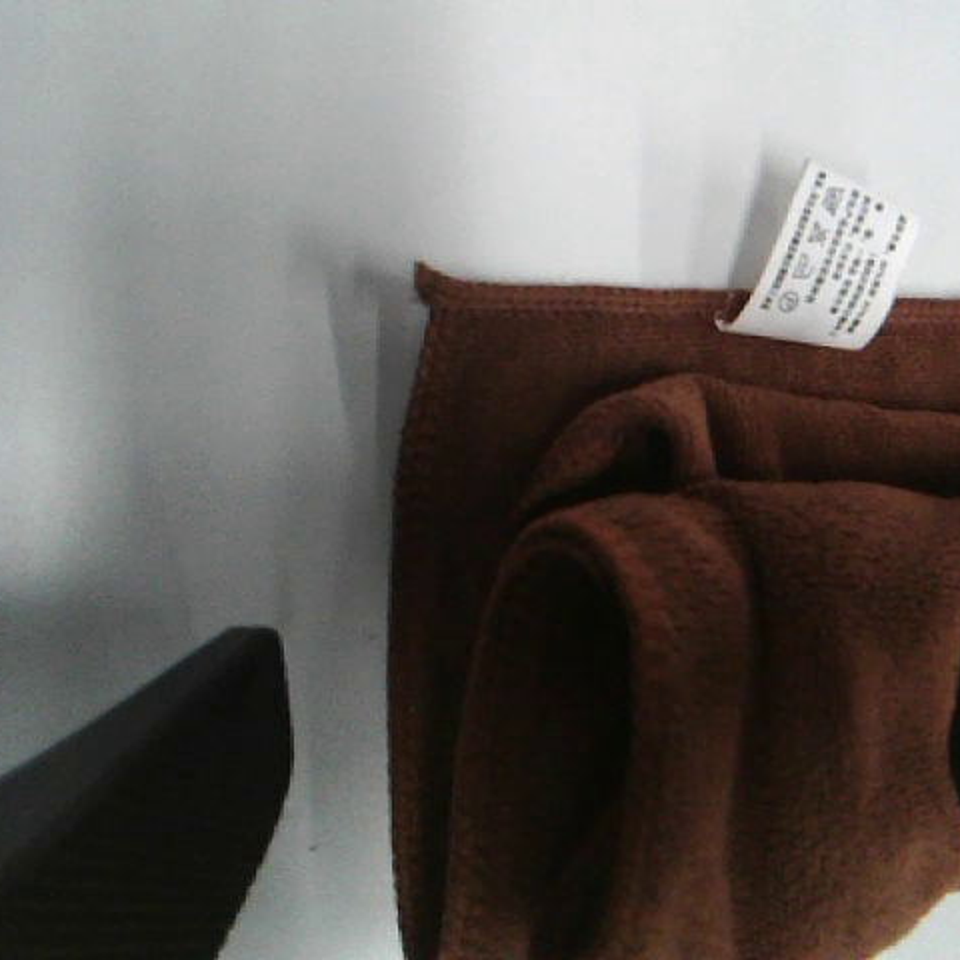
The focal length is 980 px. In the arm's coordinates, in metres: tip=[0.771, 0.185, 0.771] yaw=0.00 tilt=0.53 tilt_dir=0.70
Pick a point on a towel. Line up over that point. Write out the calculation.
Towel: pixel (829, 639)
Spot straight below the gripper: (621, 695)
Gap right in the image ≈ 0.026 m
Gap up in the image ≈ 0.007 m
Image right, in the arm's axes = (cos(yaw), sin(yaw)) = (cos(0.00), sin(0.00)) = (1.000, 0.000)
Image up, in the arm's axes = (-sin(yaw), cos(yaw)) = (0.000, 1.000)
Move = gap right * image right + gap up * image up = 0.026 * (1.000, 0.000) + 0.007 * (0.000, 1.000) = (0.026, 0.007) m
Target = tip + move = (0.771, 0.185) + (0.026, 0.007) = (0.797, 0.192) m
Distance to move = sqrt(0.026^2 + 0.007^2) = 0.027 m
Lined up already (within 0.02 m)? 0.027 >= 0.02, so no
